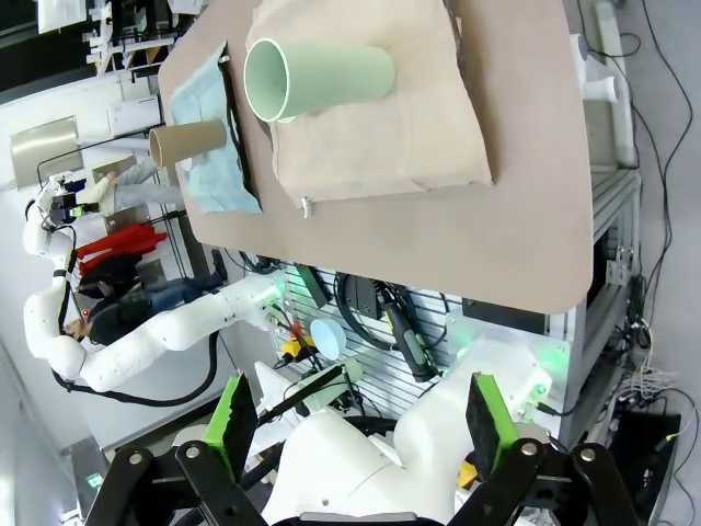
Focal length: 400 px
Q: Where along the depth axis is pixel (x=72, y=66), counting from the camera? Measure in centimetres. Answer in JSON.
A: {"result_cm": 290.8}
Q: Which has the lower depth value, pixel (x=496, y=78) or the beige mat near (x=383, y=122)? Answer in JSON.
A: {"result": "pixel (x=496, y=78)"}
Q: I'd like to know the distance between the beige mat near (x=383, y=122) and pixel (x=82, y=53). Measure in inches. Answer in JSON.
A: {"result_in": 168.3}
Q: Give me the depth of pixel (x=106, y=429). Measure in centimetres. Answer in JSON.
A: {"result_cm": 406.3}
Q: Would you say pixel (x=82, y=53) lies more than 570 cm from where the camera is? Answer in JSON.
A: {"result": false}
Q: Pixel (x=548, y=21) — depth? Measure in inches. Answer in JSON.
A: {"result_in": 11.2}
